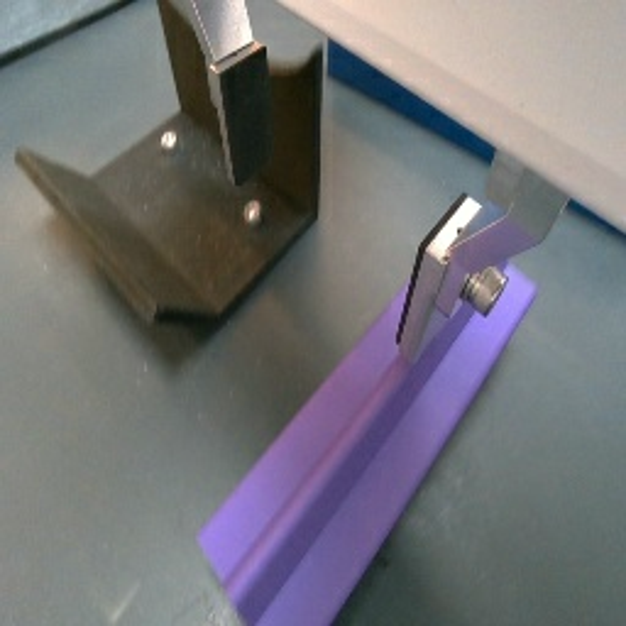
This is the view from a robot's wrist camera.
Prompt: From where this photo was taken, how far away is point column 33, row 558 (centimetres)? Format: JSON
Response: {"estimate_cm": 14.3}

Prompt: How far away from the viewer does point column 617, row 456 sit (centimetres)? Format: JSON
Response: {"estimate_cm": 15.9}

Prompt: What depth would a depth sensor at the camera report for point column 282, row 189 (centimetres)? Format: JSON
Response: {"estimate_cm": 22.2}

Prompt: How far does the camera sit from point column 539, row 583 (centimetres)? Format: JSON
Response: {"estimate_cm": 13.8}

Prompt: Tell me how far into the scene point column 182, row 262 sits, measured from the camera. [centimetres] Format: JSON
Response: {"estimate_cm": 19.9}

Prompt: For the log: distance between point column 282, row 189 and point column 182, row 262 (centimetres)? Format: JSON
Response: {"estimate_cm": 6.6}

Prompt: Between point column 74, row 187 and point column 539, row 583, how far is it (centimetres)? Format: JSON
Response: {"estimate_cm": 25.0}

Prompt: Please give distance of point column 617, row 456 from point column 355, row 277. [centimetres] Format: JSON
Response: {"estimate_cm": 12.8}

